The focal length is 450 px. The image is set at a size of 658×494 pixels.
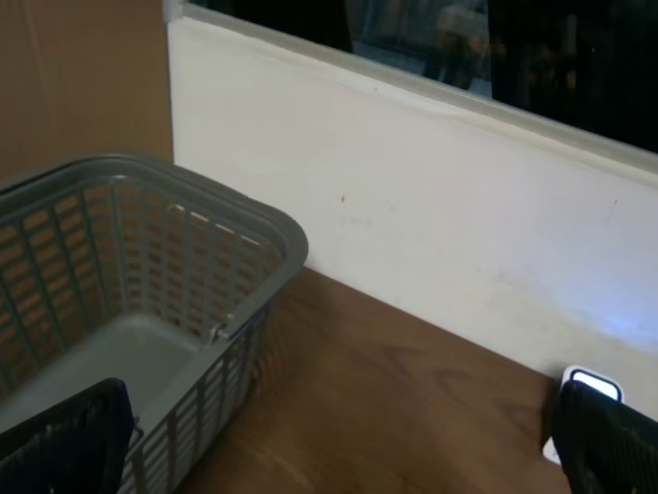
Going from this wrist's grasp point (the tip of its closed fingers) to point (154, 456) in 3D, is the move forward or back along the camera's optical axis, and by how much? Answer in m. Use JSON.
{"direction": "forward", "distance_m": 0.251}

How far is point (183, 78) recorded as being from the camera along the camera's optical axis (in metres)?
0.730

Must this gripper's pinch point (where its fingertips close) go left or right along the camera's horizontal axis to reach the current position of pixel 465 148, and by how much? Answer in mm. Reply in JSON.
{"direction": "right", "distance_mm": 183}

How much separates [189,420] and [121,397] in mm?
322

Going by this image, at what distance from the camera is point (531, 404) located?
67.7cm

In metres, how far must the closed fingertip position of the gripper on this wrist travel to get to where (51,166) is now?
0.487

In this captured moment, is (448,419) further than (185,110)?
No

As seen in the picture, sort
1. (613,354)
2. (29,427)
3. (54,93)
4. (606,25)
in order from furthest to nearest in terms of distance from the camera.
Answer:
(613,354), (54,93), (606,25), (29,427)

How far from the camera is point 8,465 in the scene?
65 mm

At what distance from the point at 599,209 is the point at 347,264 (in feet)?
1.308

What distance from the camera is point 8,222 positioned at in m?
0.439

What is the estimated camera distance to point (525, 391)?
2.278ft

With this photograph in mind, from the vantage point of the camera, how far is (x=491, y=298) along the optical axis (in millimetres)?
699

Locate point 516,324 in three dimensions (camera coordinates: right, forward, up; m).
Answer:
(0.300, 0.704, -0.124)

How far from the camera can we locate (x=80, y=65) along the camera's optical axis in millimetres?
567

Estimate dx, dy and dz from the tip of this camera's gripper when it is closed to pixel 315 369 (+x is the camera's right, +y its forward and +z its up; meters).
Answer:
(-0.020, 0.568, -0.149)

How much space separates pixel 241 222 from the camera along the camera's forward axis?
0.491 meters

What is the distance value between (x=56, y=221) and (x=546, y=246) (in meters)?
0.617

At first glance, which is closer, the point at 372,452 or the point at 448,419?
the point at 372,452

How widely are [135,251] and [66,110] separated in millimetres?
199

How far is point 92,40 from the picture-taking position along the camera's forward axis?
56.9 cm

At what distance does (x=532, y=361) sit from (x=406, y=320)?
21.7 centimetres

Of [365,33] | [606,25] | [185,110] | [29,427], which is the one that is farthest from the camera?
[185,110]

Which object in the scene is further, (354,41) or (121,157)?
(354,41)

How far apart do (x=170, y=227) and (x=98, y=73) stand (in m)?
0.241

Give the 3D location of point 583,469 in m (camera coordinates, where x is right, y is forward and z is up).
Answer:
(0.048, 0.082, -0.042)

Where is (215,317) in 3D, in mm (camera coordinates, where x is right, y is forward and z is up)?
(-148, 590, -93)
